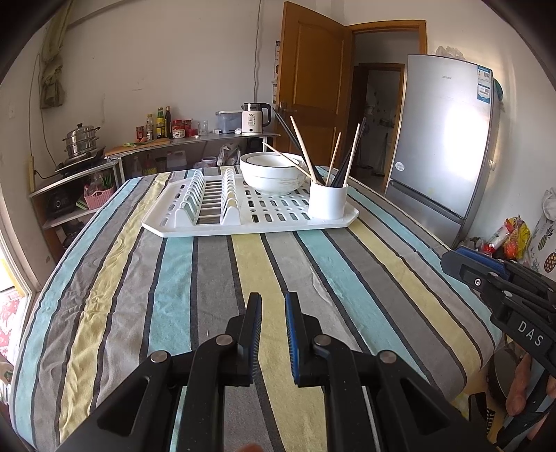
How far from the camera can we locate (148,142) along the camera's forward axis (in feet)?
3.56

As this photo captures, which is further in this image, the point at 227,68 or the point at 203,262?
the point at 227,68

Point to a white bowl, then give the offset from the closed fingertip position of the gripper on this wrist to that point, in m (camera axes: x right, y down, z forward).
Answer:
(274, 175), offset (-0.002, -0.164, 0.266)

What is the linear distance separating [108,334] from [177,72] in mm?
1827

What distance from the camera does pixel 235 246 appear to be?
0.995 feet

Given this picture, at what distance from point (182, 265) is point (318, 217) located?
24.1cm

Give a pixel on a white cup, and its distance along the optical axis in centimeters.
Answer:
(326, 203), 35.6 centimeters

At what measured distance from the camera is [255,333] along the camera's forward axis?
3.43 inches

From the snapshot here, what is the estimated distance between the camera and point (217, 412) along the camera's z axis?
0.153 feet

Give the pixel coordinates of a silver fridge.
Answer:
(448, 146)

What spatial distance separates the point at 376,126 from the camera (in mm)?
3140

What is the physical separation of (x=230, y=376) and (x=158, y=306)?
17.7 cm

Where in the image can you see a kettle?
(253, 118)

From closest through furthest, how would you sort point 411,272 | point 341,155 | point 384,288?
point 384,288 < point 411,272 < point 341,155

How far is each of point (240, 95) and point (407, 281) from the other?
6.151 ft

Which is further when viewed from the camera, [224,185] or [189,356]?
[224,185]

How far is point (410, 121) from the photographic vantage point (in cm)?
79.8

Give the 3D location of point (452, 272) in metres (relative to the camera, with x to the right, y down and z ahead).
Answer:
(0.134, 0.022, 0.120)

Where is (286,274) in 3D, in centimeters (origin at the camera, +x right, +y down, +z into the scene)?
(1.4, 3.8, 26.4)

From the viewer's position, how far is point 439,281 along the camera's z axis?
0.864 ft

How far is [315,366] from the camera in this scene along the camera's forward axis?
66 millimetres

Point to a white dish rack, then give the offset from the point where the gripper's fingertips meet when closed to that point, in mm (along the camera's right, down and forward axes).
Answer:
(243, 228), offset (-49, -58, 191)
